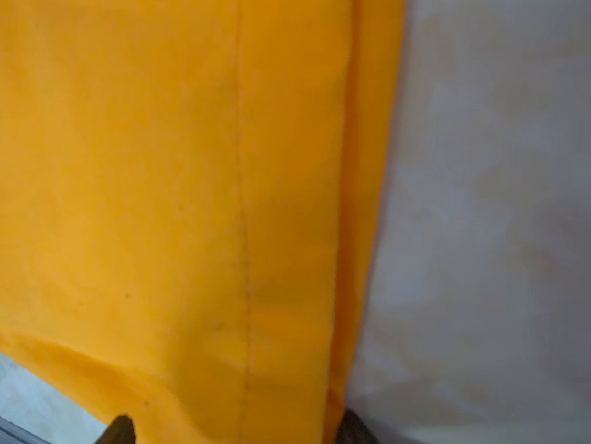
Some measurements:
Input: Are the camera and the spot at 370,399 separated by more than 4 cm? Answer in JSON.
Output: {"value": true}
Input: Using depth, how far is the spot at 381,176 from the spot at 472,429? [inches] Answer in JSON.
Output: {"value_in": 2.2}
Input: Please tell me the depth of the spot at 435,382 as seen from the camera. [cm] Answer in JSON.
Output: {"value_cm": 8.1}
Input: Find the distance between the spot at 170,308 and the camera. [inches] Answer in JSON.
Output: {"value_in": 3.7}
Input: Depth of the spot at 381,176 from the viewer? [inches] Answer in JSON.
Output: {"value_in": 2.7}
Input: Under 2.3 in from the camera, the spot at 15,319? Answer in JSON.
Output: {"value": false}
